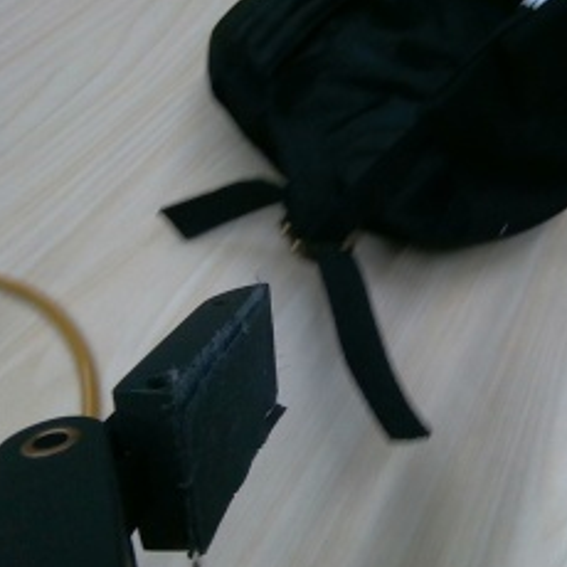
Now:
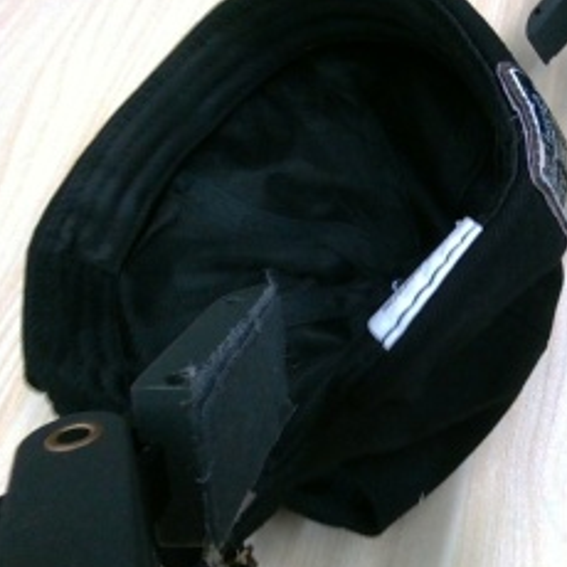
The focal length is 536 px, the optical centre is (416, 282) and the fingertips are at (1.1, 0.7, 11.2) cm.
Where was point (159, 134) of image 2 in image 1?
out of view
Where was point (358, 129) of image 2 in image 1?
[480, 9]
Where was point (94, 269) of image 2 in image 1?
[255, 65]
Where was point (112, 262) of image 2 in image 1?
[267, 67]
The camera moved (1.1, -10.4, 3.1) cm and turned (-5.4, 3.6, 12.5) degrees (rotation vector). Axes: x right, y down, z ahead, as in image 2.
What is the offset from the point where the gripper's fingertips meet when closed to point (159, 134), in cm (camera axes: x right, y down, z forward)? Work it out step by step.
Match in image 1: out of view, so can't triangulate
Depth by eye ≈ 22.5 cm
Right of the camera = (x - centre x) · depth / focal length = (159 - 416) · 22.5 / 536 = -10.8 cm
Down from the camera = (y - centre y) · depth / focal length = (134 - 282) · 22.5 / 536 = -6.2 cm
From the fingertips = (right, down, depth) - fingertips = (-10.8, -6.2, 22.5) - (1.1, 0.7, 11.2) = (-11.9, -6.9, 11.3) cm
Would closing now pinch that exact spot? no
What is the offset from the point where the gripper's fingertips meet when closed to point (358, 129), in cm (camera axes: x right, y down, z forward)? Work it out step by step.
Match in image 1: (480, 9)
Lens distortion: small
With the camera's turn undone = (480, 9) rotated by (5.4, -3.6, -12.5) degrees = (380, -61)
Disparity in y = -61 - 129 = -190 px
Pixels from centre = -61 - 282 = -343 px
Depth = (focal length · move down - pixels from centre · move ahead) / disparity = (536 · (-10.4) - (-343) · 3.1) / (-190) = (-5574.4 - (-1063.3)) / (-190) = -4511.1 / (-190) = 23.7 cm
Right of the camera = (x - centre x) · depth / focal length = (358 - 416) · 23.7 / 536 = -2.6 cm
Down from the camera = (y - centre y) · depth / focal length = (129 - 282) · 23.7 / 536 = -6.8 cm
From the fingertips = (right, down, depth) - fingertips = (-2.6, -6.8, 23.7) - (1.1, 0.7, 11.2) = (-3.7, -7.5, 12.5) cm
Would closing now pinch that exact spot? no
